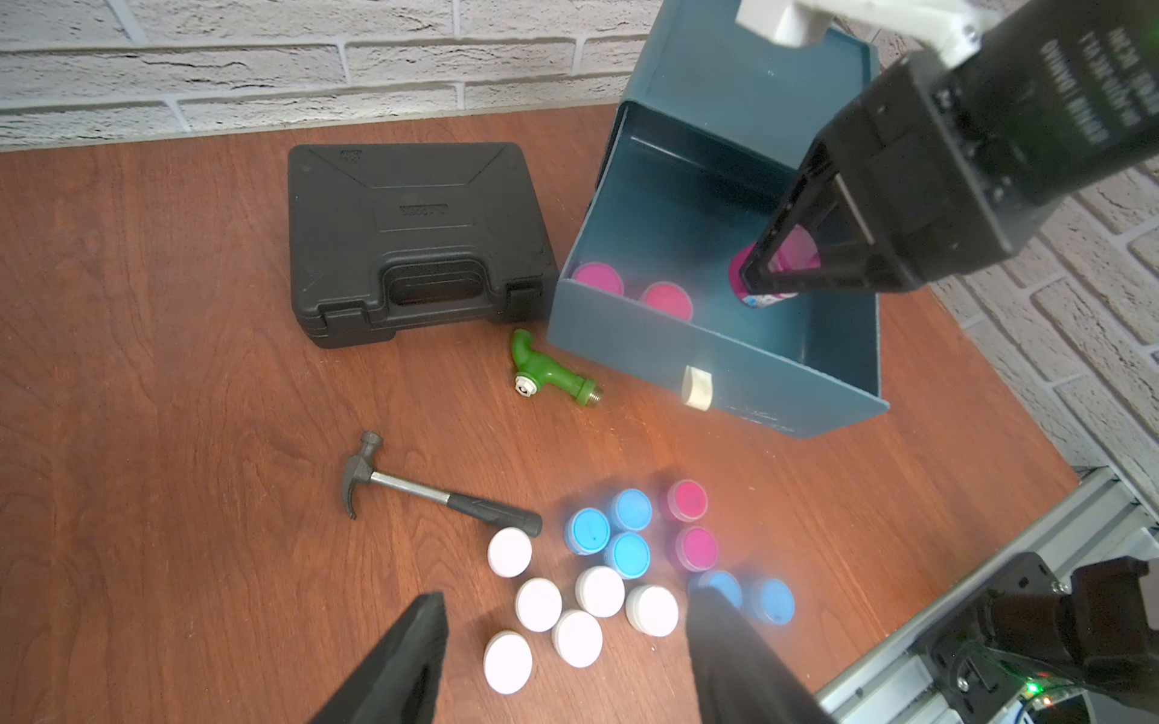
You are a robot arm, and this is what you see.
The black case has a width of 226 mm.
The depth at the black case is 374 mm.
As the crow flies, the black case at column 420, row 245 to the small steel hammer at column 497, row 514 is 237 mm.
The depth at the small steel hammer is 347 mm.
